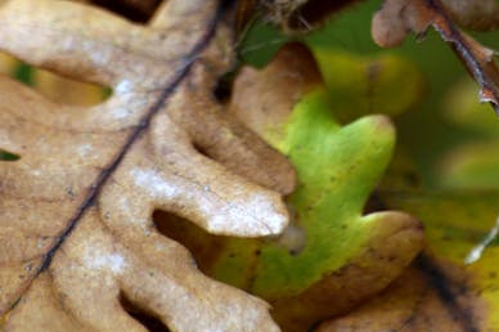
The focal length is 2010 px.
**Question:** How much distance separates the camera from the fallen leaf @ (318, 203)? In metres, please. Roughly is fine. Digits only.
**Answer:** 0.23

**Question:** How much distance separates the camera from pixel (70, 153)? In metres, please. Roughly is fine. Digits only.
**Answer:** 0.23

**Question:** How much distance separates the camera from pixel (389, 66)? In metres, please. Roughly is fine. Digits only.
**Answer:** 0.26

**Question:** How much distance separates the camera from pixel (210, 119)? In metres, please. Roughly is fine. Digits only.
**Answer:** 0.23

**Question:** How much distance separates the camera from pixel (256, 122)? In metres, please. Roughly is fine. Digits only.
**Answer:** 0.23

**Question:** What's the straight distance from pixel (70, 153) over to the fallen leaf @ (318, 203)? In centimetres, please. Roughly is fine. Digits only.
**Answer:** 3

